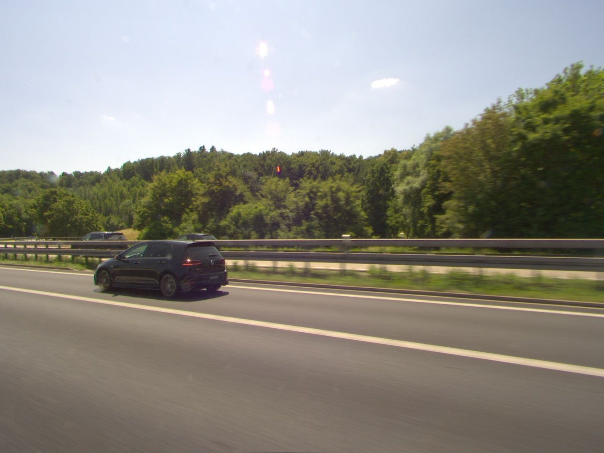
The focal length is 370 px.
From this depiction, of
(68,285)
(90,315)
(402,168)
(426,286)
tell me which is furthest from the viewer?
(402,168)

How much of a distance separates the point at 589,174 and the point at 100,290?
26.4 m

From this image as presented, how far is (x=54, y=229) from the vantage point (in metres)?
59.8

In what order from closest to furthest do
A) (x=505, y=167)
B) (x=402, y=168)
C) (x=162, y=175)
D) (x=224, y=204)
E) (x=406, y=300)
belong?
(x=406, y=300)
(x=505, y=167)
(x=224, y=204)
(x=162, y=175)
(x=402, y=168)

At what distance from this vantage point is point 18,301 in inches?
336

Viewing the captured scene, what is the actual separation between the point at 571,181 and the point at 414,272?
56.6 ft

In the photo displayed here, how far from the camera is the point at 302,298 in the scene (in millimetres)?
9283

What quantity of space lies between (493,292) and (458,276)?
936mm

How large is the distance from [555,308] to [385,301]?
11.2ft

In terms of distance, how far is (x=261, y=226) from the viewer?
34.5m

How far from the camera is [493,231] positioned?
82.5 ft

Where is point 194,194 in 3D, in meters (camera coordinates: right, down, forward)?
(-13.43, -3.79, 45.72)

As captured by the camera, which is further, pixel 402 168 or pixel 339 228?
pixel 402 168

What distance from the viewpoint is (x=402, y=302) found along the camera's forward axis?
28.3 ft

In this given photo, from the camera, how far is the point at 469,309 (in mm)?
7948

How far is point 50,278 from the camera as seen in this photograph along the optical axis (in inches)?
539

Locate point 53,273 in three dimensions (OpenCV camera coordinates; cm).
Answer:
(-1103, 198, 1583)

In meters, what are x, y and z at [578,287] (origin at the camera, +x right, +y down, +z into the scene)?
(6.85, 1.46, 9.53)

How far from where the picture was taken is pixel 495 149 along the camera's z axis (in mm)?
25706

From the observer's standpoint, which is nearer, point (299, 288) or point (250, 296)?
point (250, 296)

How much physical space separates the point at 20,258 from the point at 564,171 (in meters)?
35.0

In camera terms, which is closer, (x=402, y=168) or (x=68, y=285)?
(x=68, y=285)

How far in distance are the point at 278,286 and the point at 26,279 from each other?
957cm
